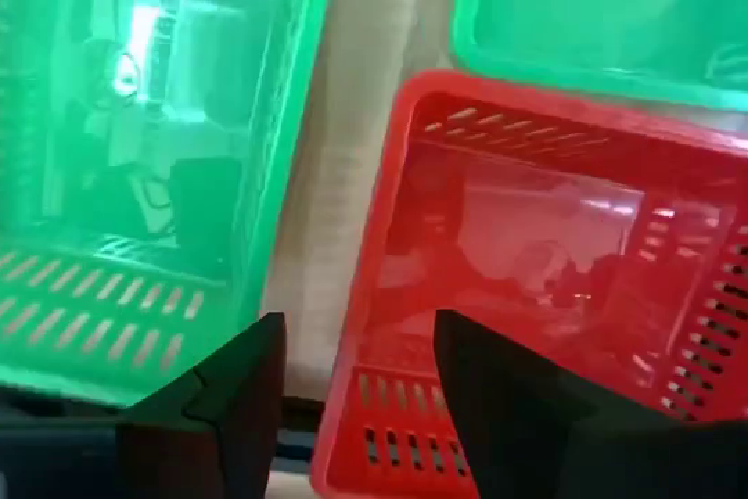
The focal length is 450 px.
If the green basket near (81, 180) were picked up and set down at the red basket near (549, 264), which way would it have moved across the image: left or right? right
Considering only the vertical axis of the image, is the green basket near (81, 180) down or up from the red basket near (549, 264)? up
If the gripper travels 10 cm the way it's pointing, do its fingertips pass the point level with the red basket near (549, 264)? (Y/N) Y.
